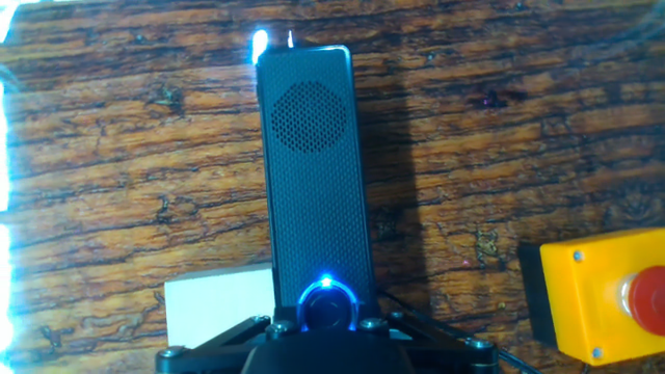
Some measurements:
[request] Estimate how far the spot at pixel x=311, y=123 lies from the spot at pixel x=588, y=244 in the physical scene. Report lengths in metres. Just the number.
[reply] 0.184
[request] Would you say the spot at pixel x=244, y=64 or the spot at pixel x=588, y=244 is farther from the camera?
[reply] spot at pixel x=244, y=64
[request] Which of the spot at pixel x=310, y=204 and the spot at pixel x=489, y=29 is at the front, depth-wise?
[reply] spot at pixel x=310, y=204
